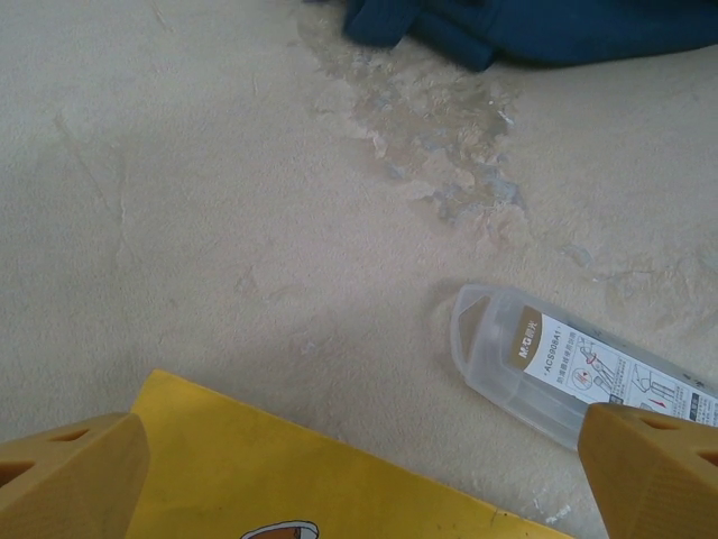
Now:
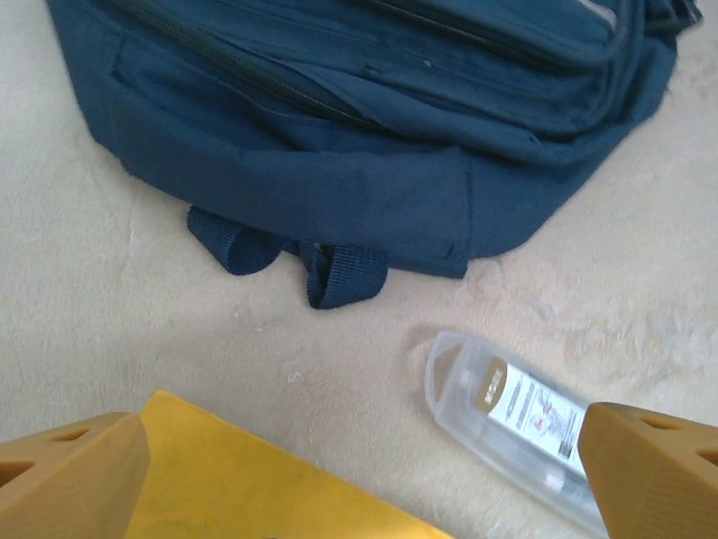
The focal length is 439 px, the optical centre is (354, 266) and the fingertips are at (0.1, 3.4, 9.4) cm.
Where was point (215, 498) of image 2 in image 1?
[228, 480]
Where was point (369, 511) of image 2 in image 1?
[400, 484]
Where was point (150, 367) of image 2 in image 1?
[154, 350]
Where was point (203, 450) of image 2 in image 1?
[211, 431]
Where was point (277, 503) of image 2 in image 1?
[296, 482]
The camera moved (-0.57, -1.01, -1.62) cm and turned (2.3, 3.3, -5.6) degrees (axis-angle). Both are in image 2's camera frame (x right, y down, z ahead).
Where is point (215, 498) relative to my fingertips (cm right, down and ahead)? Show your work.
In image 1: (228, 480)
Lens distortion: small
With the camera's turn undone = (228, 480) rotated by (-2.3, -3.3, 5.6) degrees = (175, 492)
Disparity in x = 175 - 215 = -40 px
Pixels from centre = 175 - 354 = -179 px
Depth = (focal length * move right - pixels from centre * move ahead) / disparity = (439 * (-0.57) - (-179) * (-1.62)) / (-40) = (-250.23 - 289.98) / (-40) = -540.21 / (-40) = 13.5 cm
Right of the camera = (x - centre x) * depth / focal length = (215 - 354) * 13.5 / 439 = -4.3 cm
Down from the camera = (y - centre y) * depth / focal length = (498 - 266) * 13.5 / 439 = 7.1 cm
Offset = (right, down, depth) - fingertips = (-4.3, 7.1, 13.5) - (0.1, 3.4, 9.4) = (-4.4, 3.7, 4.1) cm
Is that point where the fingertips would close? no
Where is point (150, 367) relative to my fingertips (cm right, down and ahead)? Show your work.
In image 1: (154, 350)
Lens distortion: small
With the camera's turn undone = (154, 350) rotated by (-2.3, -3.3, 5.6) degrees = (112, 349)
Disparity in x = 112 - 150 = -38 px
Pixels from centre = 112 - 354 = -242 px
Depth = (focal length * move right - pixels from centre * move ahead) / disparity = (439 * (-0.57) - (-242) * (-1.62)) / (-38) = (-250.23 - 392.04) / (-38) = -642.27 / (-38) = 16.9 cm
Right of the camera = (x - centre x) * depth / focal length = (150 - 354) * 16.9 / 439 = -7.9 cm
Down from the camera = (y - centre y) * depth / focal length = (367 - 266) * 16.9 / 439 = 3.9 cm
Offset = (right, down, depth) - fingertips = (-7.9, 3.9, 16.9) - (0.1, 3.4, 9.4) = (-8.0, 0.5, 7.5) cm
Is that point where the fingertips would close? no
